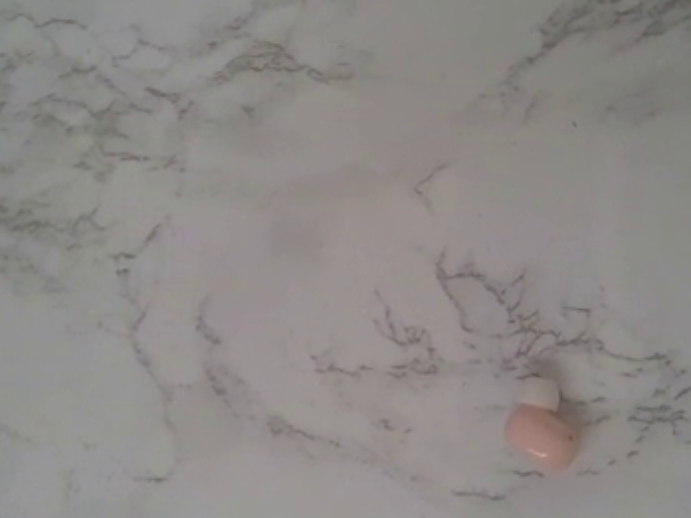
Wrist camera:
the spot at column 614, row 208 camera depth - 8.8 in
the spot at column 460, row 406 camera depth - 9.5 in
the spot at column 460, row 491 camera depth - 9.3 in
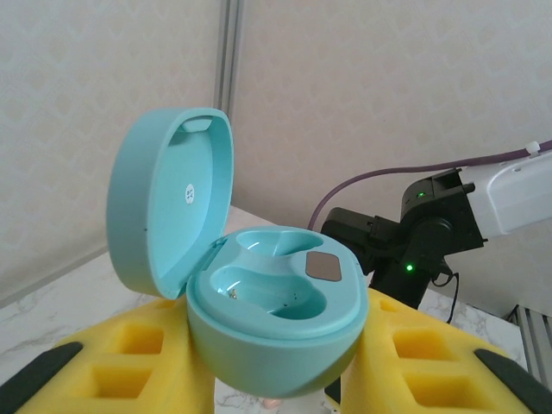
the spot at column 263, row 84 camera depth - 29.6 in
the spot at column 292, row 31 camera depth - 26.8 in
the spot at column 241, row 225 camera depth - 30.0 in
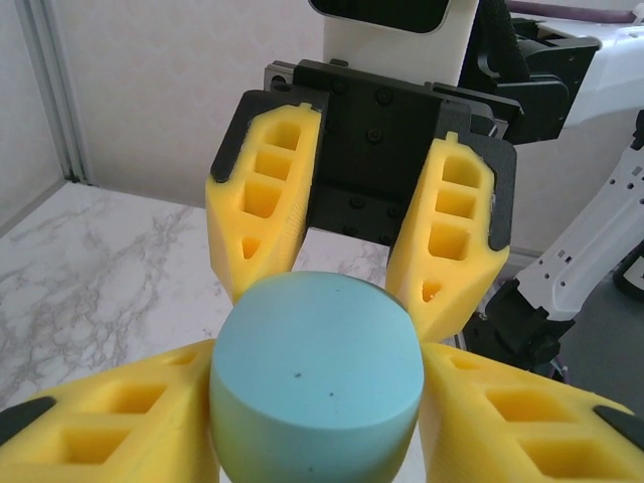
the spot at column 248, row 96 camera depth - 4.8 in
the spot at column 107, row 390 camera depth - 2.6 in
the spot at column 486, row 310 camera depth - 19.8 in
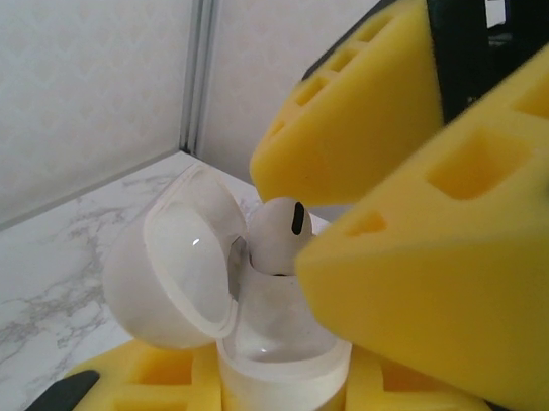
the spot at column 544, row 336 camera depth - 1.6 in
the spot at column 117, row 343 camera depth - 16.8 in
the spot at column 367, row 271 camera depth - 1.9 in
